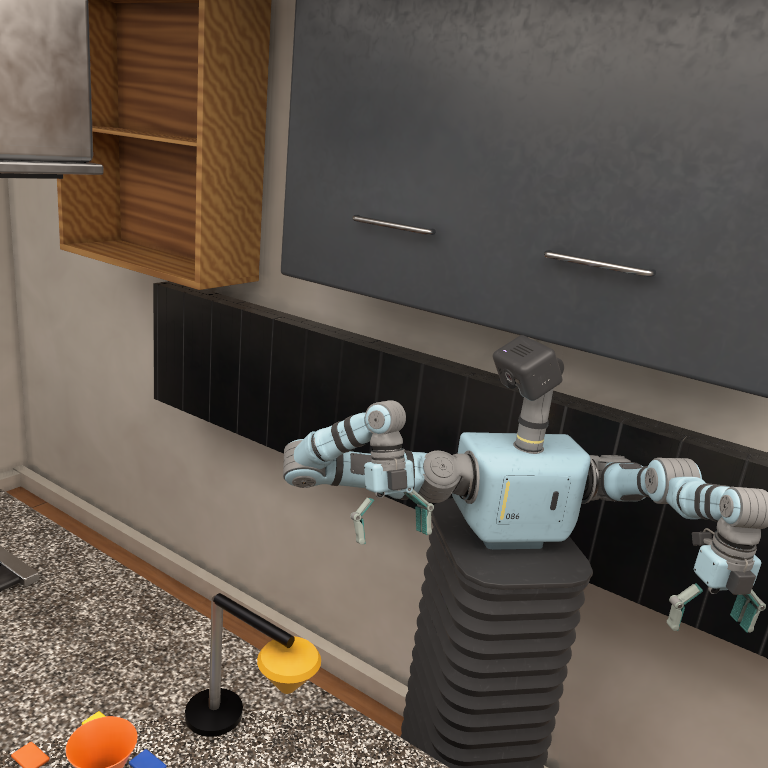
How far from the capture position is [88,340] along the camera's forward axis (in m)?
3.44

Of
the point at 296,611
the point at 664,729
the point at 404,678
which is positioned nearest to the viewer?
the point at 664,729

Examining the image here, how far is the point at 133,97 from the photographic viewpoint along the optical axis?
2762mm

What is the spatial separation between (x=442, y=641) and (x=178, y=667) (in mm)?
596

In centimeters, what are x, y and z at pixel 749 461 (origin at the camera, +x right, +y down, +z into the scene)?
(86.0, 18.2, 166.6)

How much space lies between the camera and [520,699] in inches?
64.73

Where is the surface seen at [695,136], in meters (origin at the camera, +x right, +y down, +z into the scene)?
(0.644, -0.512, 1.463)

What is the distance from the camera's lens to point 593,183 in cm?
159.8

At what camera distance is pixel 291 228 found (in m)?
2.12

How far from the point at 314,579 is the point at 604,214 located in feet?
6.36

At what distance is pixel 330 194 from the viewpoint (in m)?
2.01

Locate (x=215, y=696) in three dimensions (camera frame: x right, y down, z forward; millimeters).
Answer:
(-329, 611, 1383)

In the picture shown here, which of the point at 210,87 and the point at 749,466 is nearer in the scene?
the point at 749,466

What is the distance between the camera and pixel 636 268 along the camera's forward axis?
1540 mm

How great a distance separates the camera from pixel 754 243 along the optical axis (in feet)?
4.74

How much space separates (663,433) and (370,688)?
161.9cm

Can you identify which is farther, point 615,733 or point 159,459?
point 159,459

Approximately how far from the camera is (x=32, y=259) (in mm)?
3557

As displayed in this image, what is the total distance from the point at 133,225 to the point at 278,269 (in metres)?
0.74

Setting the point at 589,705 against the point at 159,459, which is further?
the point at 159,459

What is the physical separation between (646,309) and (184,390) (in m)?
1.82

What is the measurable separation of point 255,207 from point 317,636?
5.668ft

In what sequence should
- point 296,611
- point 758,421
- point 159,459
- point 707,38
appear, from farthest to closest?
point 159,459 > point 296,611 > point 758,421 > point 707,38
